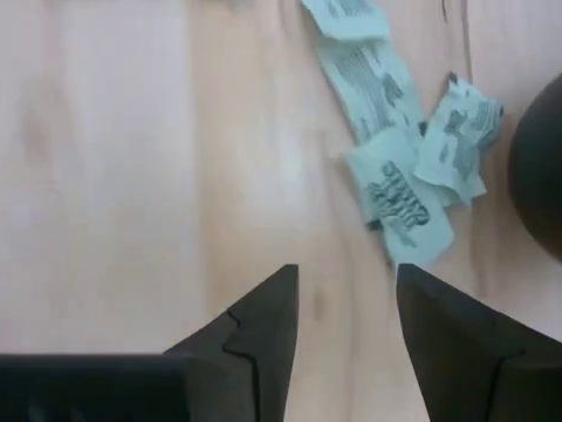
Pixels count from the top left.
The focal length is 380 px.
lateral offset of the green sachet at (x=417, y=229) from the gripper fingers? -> Right 3.6 cm.
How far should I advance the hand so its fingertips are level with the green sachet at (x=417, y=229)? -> Approximately 6.1 cm.
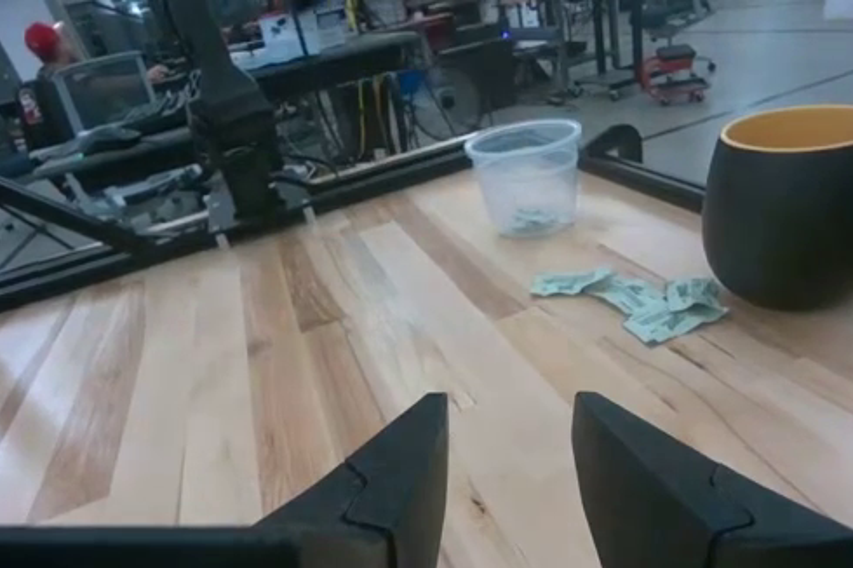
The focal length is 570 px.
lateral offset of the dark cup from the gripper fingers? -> Right 17.5 cm.
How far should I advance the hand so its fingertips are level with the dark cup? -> Approximately 21.0 cm.
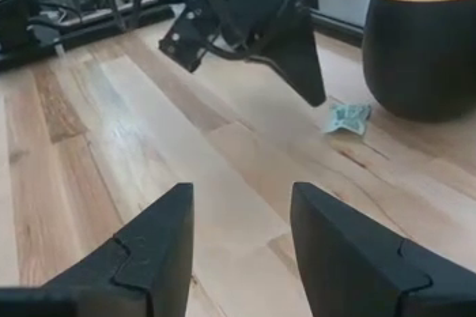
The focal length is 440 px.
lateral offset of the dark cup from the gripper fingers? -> Right 15.4 cm.
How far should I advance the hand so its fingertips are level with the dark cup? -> Approximately 21.7 cm.
